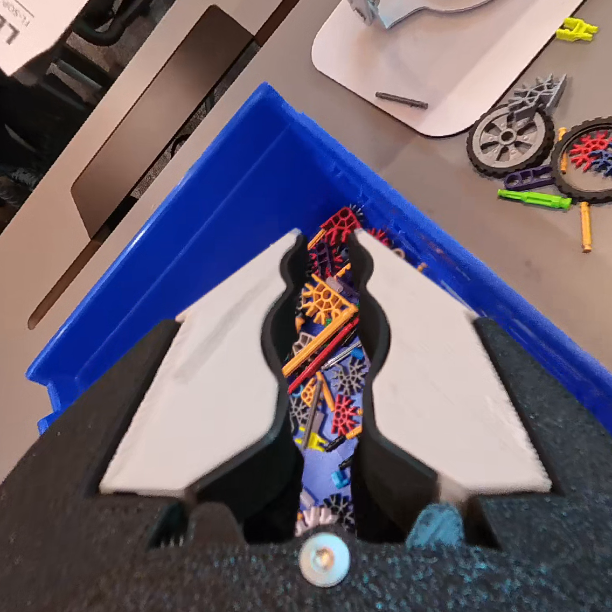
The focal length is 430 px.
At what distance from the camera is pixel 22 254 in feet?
1.716

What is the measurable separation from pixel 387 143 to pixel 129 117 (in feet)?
1.046

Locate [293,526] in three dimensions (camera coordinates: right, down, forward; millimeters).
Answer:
(-5, 123, 254)

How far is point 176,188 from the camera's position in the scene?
0.227 m

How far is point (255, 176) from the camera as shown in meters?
0.240

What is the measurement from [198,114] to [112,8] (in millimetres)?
1094

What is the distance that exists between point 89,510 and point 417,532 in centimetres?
4.5

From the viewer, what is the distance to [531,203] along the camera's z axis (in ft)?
0.737

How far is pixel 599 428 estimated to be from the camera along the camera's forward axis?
0.228 ft

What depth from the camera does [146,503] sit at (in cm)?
6.4

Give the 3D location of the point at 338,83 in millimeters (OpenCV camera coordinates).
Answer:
(26, -171, 318)

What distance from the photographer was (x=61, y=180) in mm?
517

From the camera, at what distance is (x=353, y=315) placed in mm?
262

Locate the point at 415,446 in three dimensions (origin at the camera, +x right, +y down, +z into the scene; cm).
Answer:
(1.8, 2.2, 6.9)

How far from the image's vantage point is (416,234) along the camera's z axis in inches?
6.59
